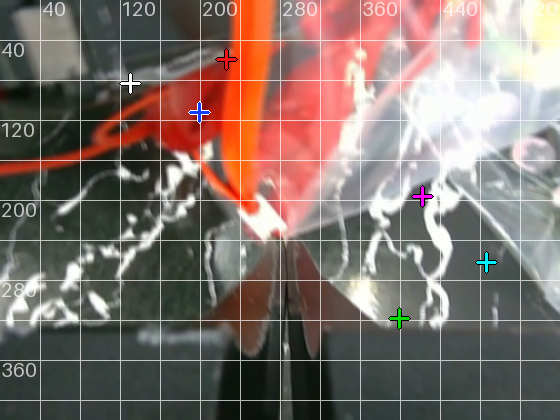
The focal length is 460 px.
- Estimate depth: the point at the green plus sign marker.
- Around 11.6 in.
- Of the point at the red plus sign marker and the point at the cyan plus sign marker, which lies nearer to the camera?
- The point at the red plus sign marker.
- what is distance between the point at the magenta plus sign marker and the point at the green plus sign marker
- Around 3.2 in.
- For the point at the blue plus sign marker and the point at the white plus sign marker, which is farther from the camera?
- The point at the blue plus sign marker.
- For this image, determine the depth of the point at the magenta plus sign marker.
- Around 11.8 in.
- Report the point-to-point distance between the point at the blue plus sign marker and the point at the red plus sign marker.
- Around 0.7 in.
